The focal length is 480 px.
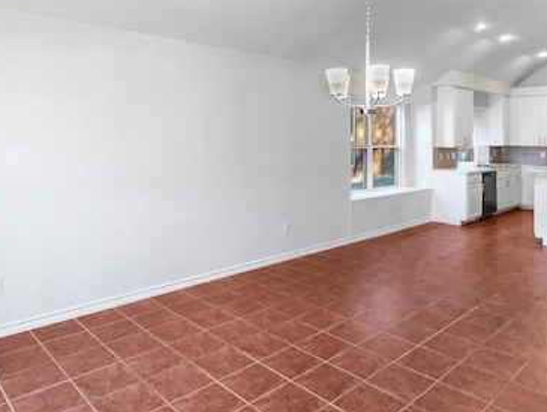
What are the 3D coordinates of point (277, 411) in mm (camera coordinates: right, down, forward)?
(28, 1161, 2612)

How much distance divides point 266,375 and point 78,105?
111 inches

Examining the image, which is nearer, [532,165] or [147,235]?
[147,235]

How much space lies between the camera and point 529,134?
9.40 meters

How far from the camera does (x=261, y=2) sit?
476 centimetres

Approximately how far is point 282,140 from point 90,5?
2.51 metres

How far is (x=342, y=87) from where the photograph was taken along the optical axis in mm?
3546

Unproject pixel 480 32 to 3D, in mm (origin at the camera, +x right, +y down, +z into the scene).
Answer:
(2971, -2467, 6832)

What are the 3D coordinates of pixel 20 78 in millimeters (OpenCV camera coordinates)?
(-1946, -969, 4028)

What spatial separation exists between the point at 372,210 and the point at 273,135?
2.26m

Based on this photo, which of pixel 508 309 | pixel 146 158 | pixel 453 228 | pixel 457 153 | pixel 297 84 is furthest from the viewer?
pixel 457 153

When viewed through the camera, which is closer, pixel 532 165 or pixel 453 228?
pixel 453 228

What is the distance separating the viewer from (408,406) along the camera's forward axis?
8.40 ft

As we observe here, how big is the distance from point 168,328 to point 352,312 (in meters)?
1.58

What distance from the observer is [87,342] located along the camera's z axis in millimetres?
3780

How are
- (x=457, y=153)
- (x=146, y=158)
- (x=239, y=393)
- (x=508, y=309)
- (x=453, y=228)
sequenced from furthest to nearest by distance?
(x=457, y=153), (x=453, y=228), (x=146, y=158), (x=508, y=309), (x=239, y=393)

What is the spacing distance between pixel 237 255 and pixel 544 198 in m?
4.29

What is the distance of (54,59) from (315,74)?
3171mm

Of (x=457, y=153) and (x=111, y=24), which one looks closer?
(x=111, y=24)

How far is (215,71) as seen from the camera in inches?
208

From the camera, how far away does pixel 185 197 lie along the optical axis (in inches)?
200

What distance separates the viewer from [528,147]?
9556mm

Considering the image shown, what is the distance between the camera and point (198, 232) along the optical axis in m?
5.21
